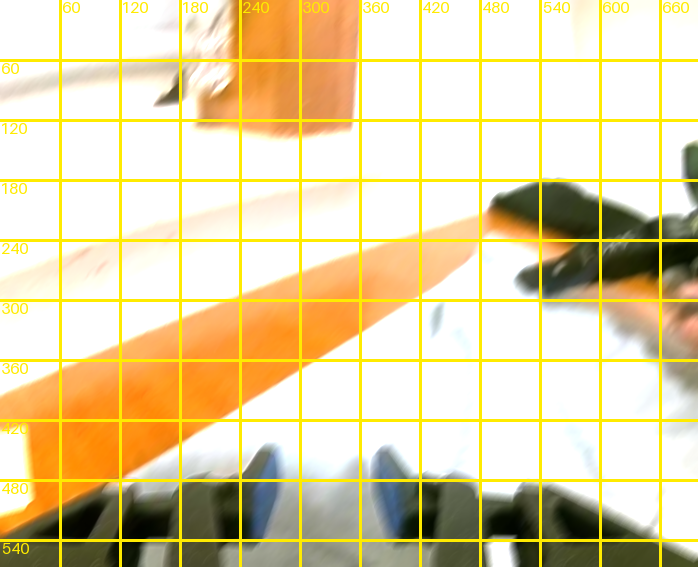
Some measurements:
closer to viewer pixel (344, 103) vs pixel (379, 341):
pixel (379, 341)
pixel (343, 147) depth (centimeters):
31.8
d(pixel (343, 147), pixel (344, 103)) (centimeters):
4.3
